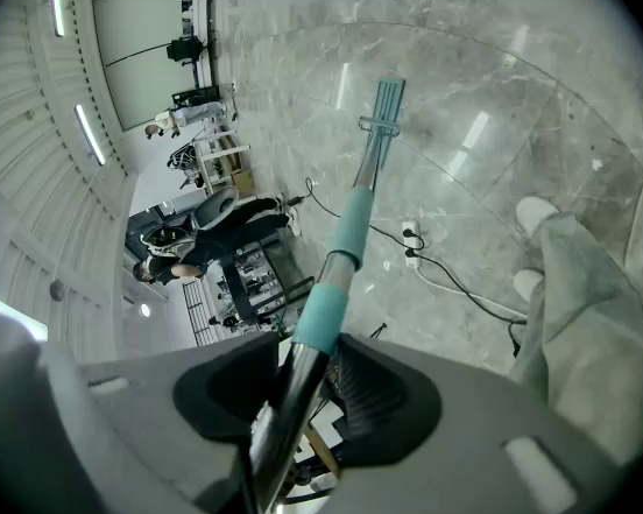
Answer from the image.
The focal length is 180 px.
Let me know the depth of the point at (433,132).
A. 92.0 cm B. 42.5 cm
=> B
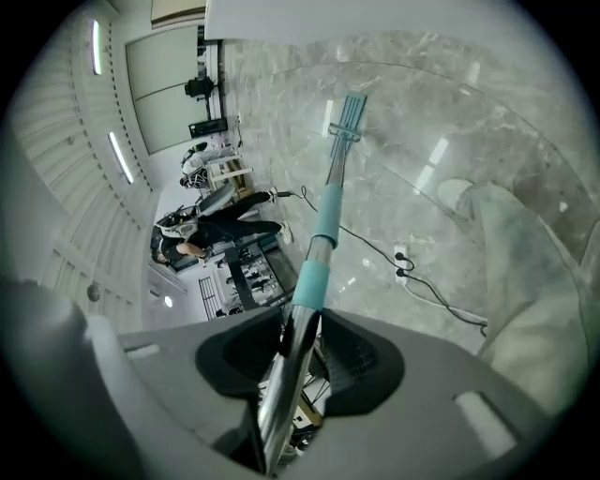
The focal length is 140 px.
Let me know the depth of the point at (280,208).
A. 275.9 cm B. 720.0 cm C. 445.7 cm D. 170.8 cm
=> D
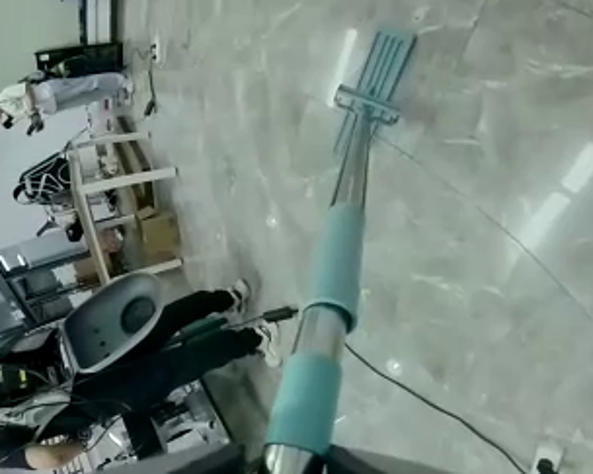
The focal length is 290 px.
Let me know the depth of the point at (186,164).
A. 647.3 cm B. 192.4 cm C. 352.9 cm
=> B
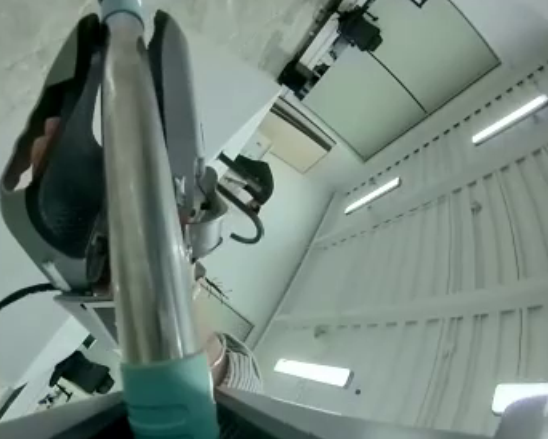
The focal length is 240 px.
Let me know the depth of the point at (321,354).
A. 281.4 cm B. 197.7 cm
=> A
